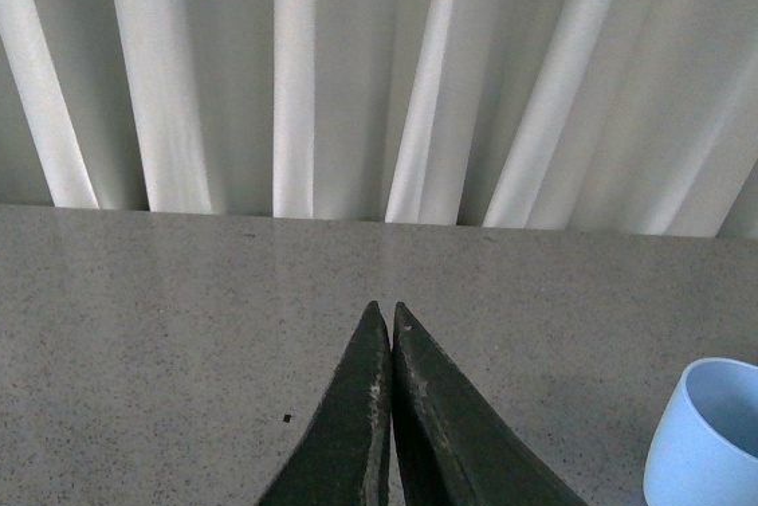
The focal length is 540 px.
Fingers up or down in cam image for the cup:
down
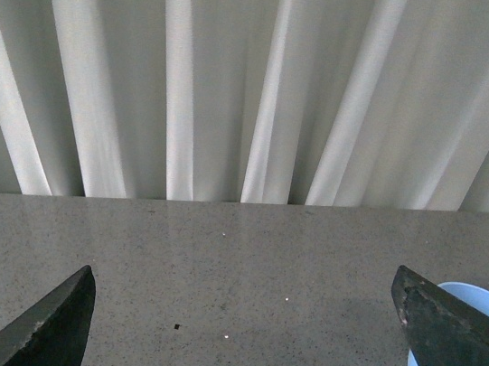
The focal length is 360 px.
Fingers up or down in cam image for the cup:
down
